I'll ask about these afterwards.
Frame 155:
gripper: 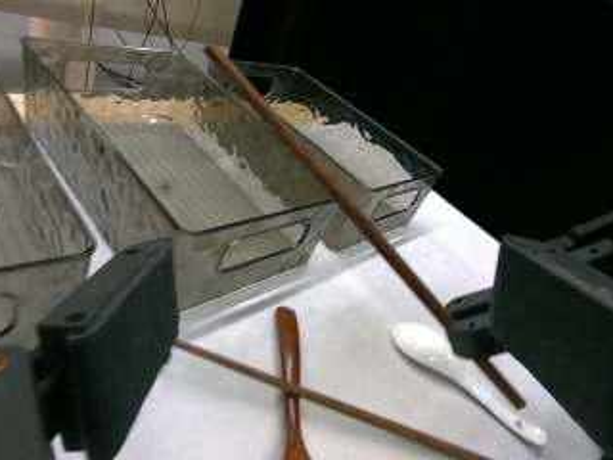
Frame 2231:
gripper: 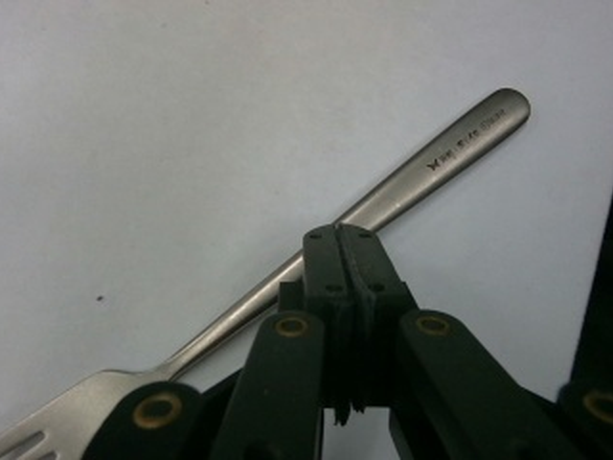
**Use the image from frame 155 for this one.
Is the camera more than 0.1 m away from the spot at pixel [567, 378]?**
no

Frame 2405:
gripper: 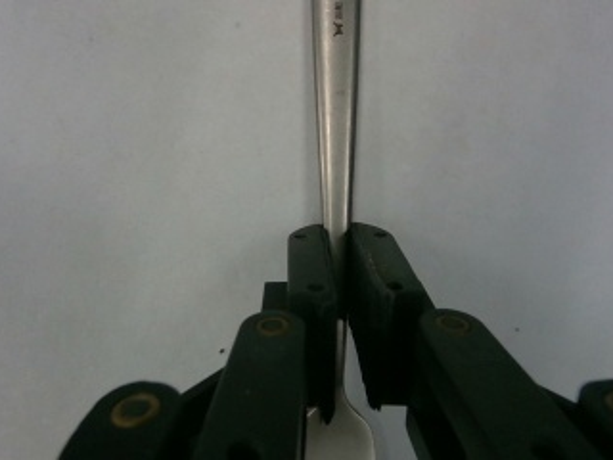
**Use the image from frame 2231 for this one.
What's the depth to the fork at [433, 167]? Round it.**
The distance between the lens and the fork at [433, 167] is 0.12 m.

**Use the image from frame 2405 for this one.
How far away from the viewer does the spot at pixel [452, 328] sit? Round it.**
The spot at pixel [452, 328] lies at roughly 0.07 m from the camera.

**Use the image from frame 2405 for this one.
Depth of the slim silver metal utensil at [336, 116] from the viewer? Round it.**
The camera is separated from the slim silver metal utensil at [336, 116] by 0.10 m.

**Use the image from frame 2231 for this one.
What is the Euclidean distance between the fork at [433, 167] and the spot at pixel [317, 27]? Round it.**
The 3D distance between the fork at [433, 167] and the spot at pixel [317, 27] comes to 0.06 m.

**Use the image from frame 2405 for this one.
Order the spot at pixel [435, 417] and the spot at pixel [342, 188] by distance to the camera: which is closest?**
Between the spot at pixel [435, 417] and the spot at pixel [342, 188], the one closer to the camera is the spot at pixel [435, 417].

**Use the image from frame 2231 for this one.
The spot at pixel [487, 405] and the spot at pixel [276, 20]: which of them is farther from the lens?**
Looking at the spot at pixel [487, 405] and the spot at pixel [276, 20], the one further back is the spot at pixel [276, 20].

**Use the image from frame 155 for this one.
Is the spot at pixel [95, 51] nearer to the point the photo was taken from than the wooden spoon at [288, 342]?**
no

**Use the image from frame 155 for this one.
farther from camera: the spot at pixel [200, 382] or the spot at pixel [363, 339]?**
Of the spot at pixel [200, 382] and the spot at pixel [363, 339], the one with the larger depth is the spot at pixel [363, 339].

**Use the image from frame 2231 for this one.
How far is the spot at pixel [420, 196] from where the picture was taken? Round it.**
Measured from the camera, the spot at pixel [420, 196] is 0.12 m away.

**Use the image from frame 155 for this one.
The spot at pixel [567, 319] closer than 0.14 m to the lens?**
yes

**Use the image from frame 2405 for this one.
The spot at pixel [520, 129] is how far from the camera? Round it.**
The scene depth at the spot at pixel [520, 129] is 0.11 m.

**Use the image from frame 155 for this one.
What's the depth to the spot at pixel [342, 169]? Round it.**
The scene depth at the spot at pixel [342, 169] is 0.38 m.

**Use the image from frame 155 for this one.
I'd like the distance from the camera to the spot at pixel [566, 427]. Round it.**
The distance from the camera to the spot at pixel [566, 427] is 0.34 m.

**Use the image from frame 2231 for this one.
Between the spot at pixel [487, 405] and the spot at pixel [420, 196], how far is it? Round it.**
In the real scene, the spot at pixel [420, 196] and the spot at pixel [487, 405] are separated by 0.07 m, point to point.

